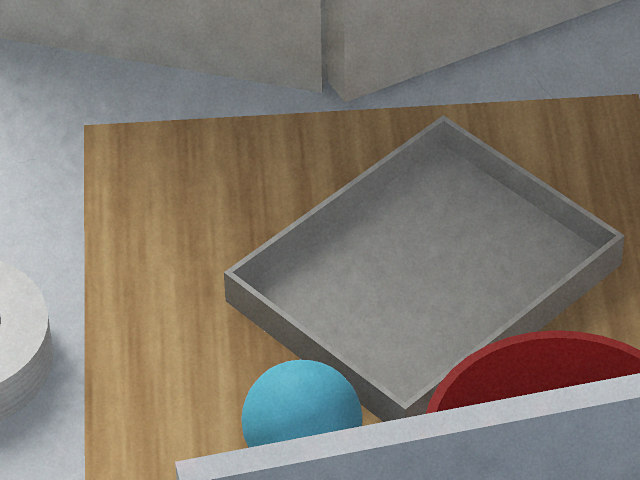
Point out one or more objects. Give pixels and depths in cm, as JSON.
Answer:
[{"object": "tray", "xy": [422, 267], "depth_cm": 85.4}]

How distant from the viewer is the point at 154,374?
825 mm

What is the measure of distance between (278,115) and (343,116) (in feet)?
0.08

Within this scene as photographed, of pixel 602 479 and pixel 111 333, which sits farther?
pixel 111 333

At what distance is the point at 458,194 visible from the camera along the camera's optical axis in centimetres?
87.9

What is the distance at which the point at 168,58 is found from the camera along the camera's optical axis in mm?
931

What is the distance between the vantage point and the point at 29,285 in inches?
32.65

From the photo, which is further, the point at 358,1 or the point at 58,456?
the point at 358,1

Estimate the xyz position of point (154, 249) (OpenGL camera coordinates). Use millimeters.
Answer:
(-60, -3, -866)

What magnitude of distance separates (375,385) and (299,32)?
166 millimetres

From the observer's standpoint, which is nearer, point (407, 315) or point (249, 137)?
point (407, 315)

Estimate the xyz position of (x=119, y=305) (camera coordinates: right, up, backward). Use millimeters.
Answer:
(-71, -23, -847)

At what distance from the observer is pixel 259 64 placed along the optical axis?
3.021 feet

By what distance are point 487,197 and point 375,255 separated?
0.166 ft

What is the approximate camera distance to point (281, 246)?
0.85 m

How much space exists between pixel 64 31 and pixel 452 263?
7.52 inches

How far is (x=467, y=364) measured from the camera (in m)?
0.72

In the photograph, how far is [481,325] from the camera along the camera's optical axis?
834 millimetres
